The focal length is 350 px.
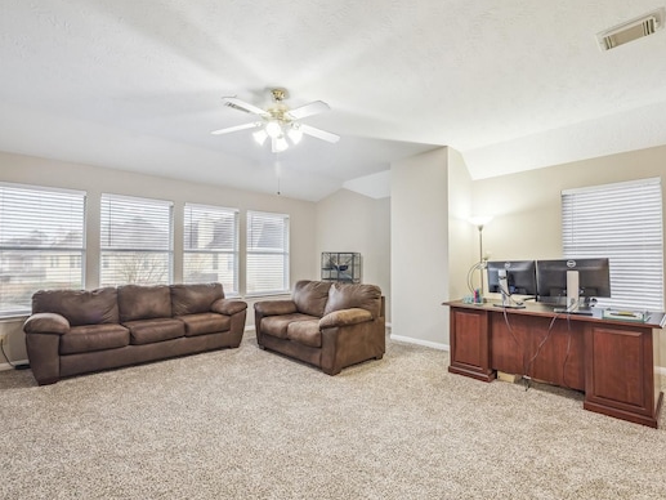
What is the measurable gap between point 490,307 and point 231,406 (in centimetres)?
266

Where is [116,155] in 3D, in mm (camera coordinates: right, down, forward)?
(-2860, -1245, 4579)

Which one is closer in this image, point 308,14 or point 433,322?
point 308,14

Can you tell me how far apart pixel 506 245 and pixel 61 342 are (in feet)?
18.3

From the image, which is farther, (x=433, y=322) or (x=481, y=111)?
(x=433, y=322)

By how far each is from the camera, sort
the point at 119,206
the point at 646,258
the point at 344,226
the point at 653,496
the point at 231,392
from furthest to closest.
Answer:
the point at 344,226, the point at 119,206, the point at 646,258, the point at 231,392, the point at 653,496

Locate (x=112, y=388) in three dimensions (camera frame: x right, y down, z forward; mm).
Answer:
(-2145, 1353, 3308)

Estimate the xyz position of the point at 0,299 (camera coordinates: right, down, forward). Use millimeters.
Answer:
(-3881, 585, 3985)

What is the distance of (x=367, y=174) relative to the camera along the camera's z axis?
20.2 ft

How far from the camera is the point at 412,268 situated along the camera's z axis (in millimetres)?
5134

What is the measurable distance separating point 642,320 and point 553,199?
2.31 m

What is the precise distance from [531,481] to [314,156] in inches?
176

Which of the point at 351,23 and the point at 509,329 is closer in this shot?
the point at 351,23

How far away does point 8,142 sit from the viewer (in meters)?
3.91

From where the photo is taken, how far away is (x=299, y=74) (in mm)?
2903

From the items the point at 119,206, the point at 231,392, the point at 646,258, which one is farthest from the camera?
the point at 119,206

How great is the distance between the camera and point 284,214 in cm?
682

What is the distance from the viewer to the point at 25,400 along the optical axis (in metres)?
3.02

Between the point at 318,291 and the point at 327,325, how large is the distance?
3.99 ft

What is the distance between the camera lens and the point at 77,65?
2.77 meters

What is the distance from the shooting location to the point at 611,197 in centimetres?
423

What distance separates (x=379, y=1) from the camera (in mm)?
2147

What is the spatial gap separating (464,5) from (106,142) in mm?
4209
